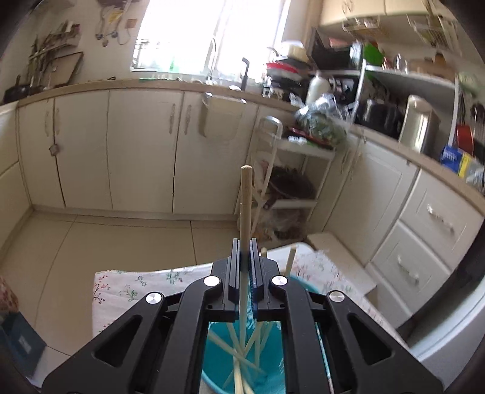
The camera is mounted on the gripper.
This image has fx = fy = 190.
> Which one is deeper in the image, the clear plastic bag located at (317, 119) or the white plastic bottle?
My answer is the white plastic bottle.
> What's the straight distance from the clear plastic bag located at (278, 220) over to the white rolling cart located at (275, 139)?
Roughly 44.4 centimeters in a straight line.
